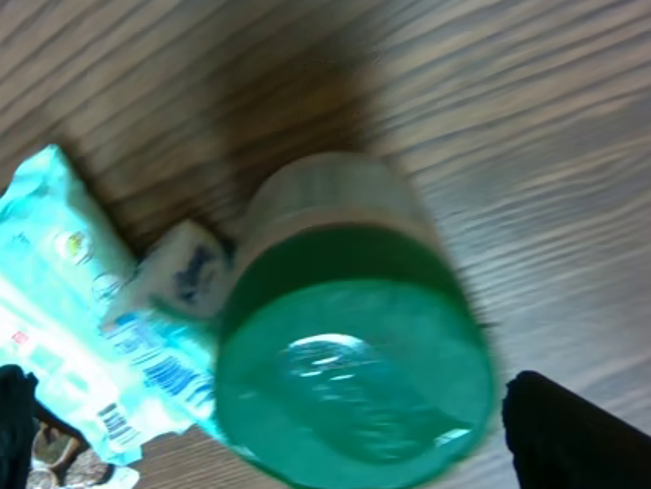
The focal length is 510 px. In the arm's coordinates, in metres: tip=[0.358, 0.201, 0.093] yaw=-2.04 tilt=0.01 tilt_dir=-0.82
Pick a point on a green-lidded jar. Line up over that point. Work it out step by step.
Green-lidded jar: pixel (355, 377)
Going straight down, the gripper lands at: (282, 348)
Offset right in the image ≈ 0.016 m
Offset up in the image ≈ -0.008 m
Image right, in the arm's axes = (cos(yaw), sin(yaw)) = (cos(-2.04), sin(-2.04)) = (-0.452, -0.892)
Image up, in the arm's axes = (-sin(yaw), cos(yaw)) = (0.892, -0.452)
Move = offset right × image right + offset up × image up = 0.016 × (-0.452, -0.892) + (-0.008) × (0.892, -0.452) = (-0.014, -0.011) m
New position = tip + move = (0.358, 0.201) + (-0.014, -0.011) = (0.344, 0.190) m
Length of the move = √((-0.014)² + (-0.011)²) = 0.018 m
Lined up before moving (within 0.02 m)? 0.018 < 0.02, so yes
